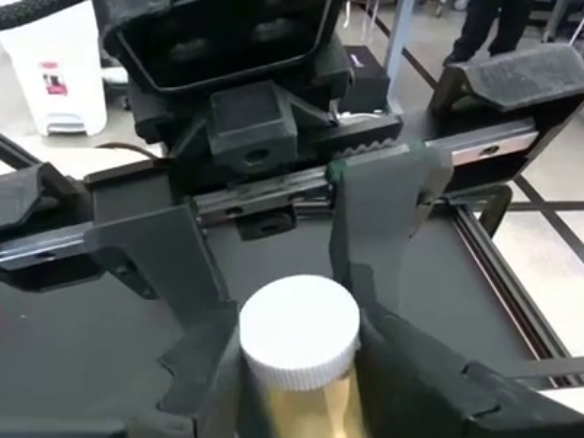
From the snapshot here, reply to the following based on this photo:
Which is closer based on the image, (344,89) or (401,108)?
(344,89)

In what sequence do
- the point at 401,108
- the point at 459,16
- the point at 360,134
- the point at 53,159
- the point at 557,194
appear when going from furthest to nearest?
the point at 459,16 > the point at 401,108 > the point at 557,194 > the point at 53,159 > the point at 360,134

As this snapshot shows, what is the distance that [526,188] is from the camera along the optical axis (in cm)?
234.0

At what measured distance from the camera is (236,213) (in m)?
0.15

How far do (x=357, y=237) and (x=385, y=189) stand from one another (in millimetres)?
15

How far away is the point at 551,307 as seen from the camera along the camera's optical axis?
69.21 inches

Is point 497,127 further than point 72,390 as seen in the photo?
No

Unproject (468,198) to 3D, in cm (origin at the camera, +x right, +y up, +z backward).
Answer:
(24.5, 2.8, -68.9)

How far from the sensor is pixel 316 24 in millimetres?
115

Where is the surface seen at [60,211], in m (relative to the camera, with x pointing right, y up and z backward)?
(-0.072, 0.002, -0.140)

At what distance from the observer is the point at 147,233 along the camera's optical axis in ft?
0.40

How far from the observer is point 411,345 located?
0.08 metres

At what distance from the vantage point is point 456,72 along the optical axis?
137mm

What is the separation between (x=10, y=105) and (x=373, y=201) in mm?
2812

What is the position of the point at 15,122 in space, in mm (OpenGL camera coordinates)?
(-1401, 489, -2275)

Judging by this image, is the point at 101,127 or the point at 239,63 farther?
the point at 101,127

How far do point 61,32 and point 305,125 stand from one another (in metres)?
2.30

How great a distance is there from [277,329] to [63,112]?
2494 millimetres

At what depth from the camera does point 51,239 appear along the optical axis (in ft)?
0.46

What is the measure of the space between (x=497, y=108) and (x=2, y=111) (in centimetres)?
278.6

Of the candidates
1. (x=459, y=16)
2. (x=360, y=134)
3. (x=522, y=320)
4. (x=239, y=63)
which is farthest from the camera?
(x=459, y=16)

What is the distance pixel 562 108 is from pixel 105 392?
42.8 cm

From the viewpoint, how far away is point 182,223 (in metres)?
0.12
